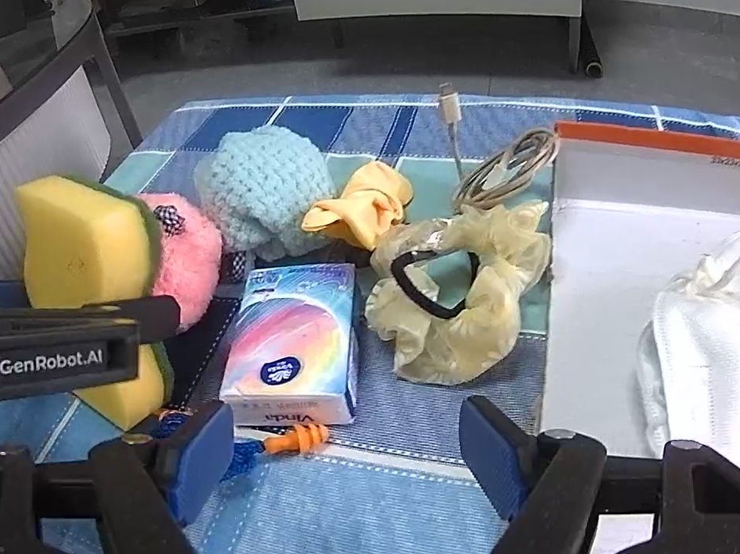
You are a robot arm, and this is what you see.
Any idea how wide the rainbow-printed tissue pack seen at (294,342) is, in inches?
around 1.9 in
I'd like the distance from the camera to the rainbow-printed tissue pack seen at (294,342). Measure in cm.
around 21.1 cm
